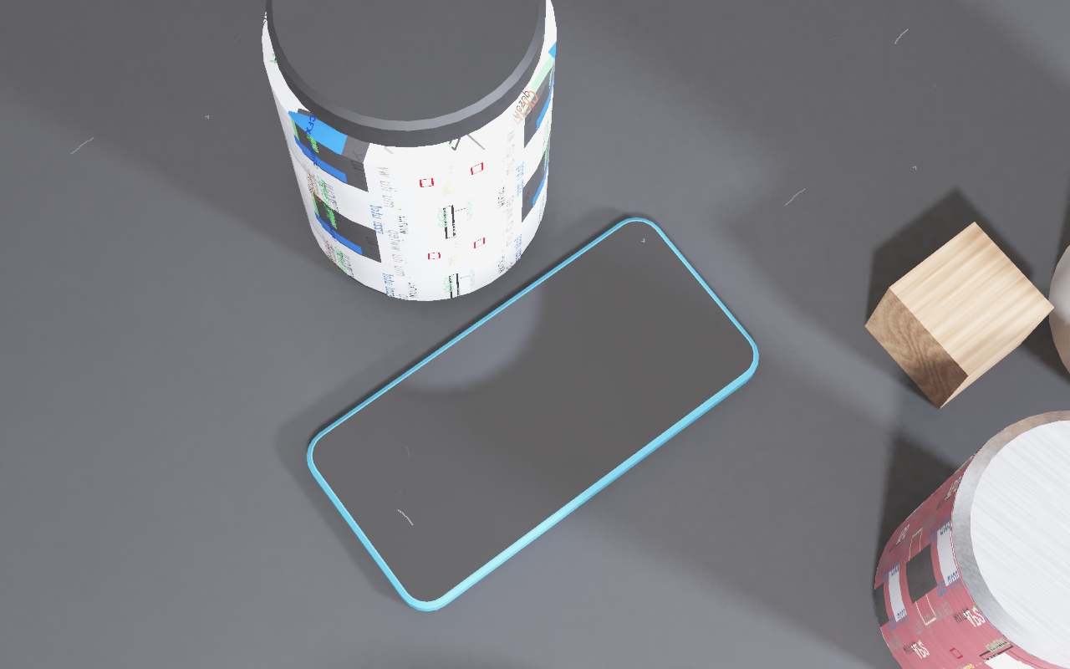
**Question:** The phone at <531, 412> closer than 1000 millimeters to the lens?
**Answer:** yes

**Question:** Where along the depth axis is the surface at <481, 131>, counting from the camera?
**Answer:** Close to 482 millimeters.

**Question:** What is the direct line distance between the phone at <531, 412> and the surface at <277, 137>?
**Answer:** Around 143 millimeters.

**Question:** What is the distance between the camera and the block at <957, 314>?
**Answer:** Roughly 554 millimeters.

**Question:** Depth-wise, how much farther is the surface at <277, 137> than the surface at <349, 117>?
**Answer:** by 147 millimeters

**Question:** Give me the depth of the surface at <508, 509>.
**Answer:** It's about 561 millimeters away.

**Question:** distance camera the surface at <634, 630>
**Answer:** Looks like 557 millimeters.

